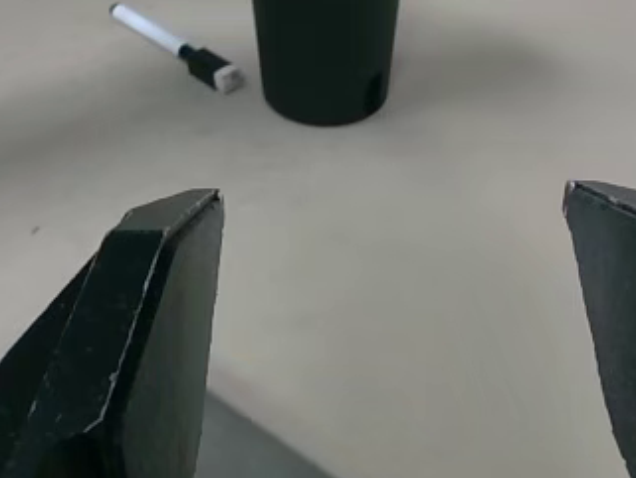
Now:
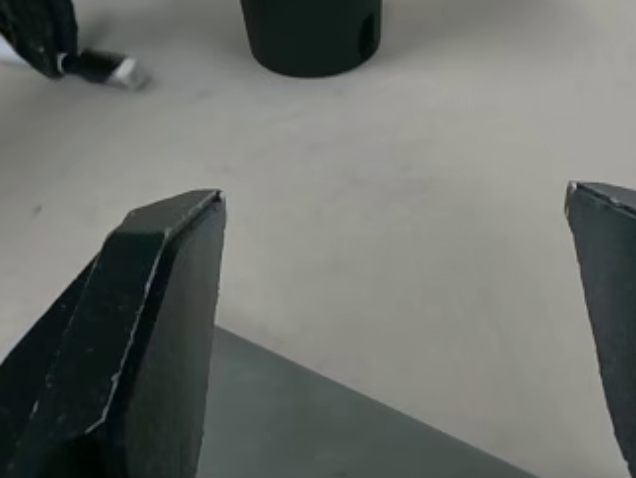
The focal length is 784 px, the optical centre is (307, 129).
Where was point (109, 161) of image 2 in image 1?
[113, 189]
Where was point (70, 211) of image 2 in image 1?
[69, 234]
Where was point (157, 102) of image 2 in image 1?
[166, 136]
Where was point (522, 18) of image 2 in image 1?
[528, 89]
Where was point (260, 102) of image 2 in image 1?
[263, 146]
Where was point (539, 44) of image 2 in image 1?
[541, 117]
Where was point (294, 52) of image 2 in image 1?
[303, 101]
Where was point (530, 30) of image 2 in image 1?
[534, 102]
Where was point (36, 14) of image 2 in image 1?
moved
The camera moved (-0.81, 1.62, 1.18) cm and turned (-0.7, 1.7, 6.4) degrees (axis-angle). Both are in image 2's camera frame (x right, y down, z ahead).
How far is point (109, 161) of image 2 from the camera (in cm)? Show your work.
In image 1: (113, 189)
Lens distortion: small
Corrected for the turn = (113, 189) rotated by (0.7, -1.7, -6.4) degrees = (96, 203)
Parallax in y = 203 - 161 = 42 px
Pixels from centre = 203 - 129 = 74 px
Depth = (focal length × move down - pixels from centre × move ahead) / parallax = (784 × 1.62 - 74 × 1.18) / 42 = (1270.08 - 87.32) / 42 = 1182.76 / 42 = 28.2 cm
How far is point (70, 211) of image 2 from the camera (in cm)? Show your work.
In image 1: (69, 234)
Lens distortion: small
Corrected for the turn = (69, 234) rotated by (0.7, -1.7, -6.4) degrees = (57, 253)
Parallax in y = 253 - 211 = 42 px
Pixels from centre = 253 - 129 = 124 px
Depth = (focal length × move down - pixels from centre × move ahead) / parallax = (784 × 1.62 - 124 × 1.18) / 42 = (1270.08 - 146.32) / 42 = 1123.76 / 42 = 26.8 cm
